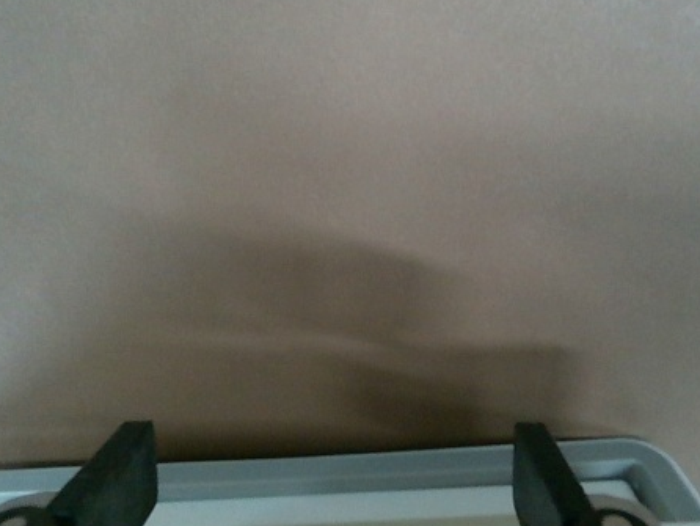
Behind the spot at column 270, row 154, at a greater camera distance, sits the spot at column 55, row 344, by 0.034 m.
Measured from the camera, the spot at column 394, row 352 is 0.217 m away.
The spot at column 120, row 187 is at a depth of 0.191 m.
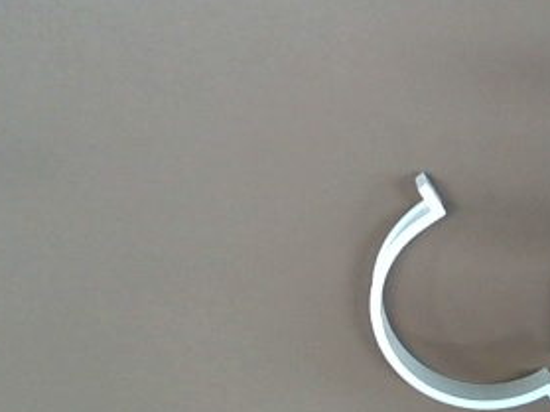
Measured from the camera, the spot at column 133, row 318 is 0.577 m away.
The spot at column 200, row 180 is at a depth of 0.537 m.
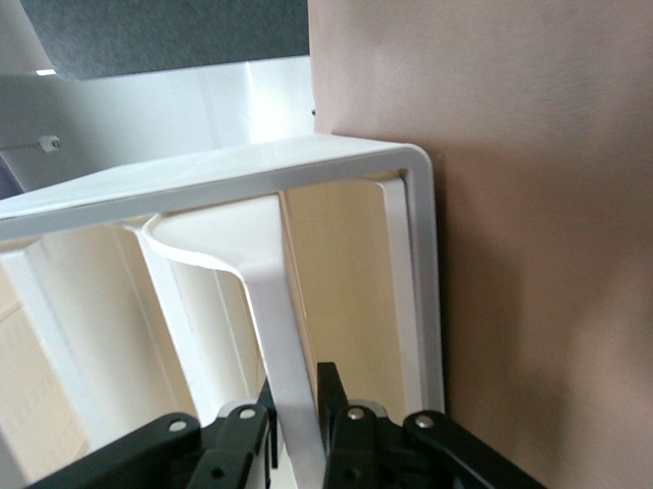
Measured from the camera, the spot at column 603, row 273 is 0.120 m away.
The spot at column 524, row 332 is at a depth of 0.166 m.
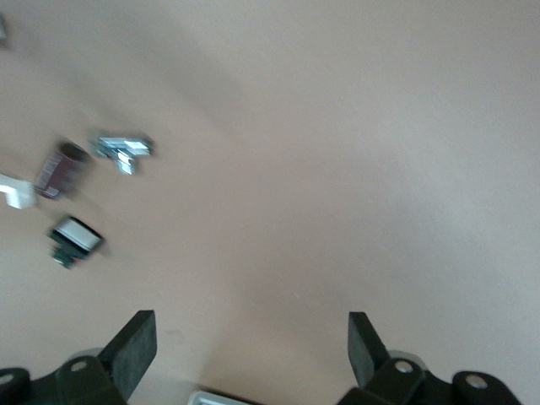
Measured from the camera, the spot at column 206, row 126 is 0.338 m away.
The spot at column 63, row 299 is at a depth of 0.440 m.
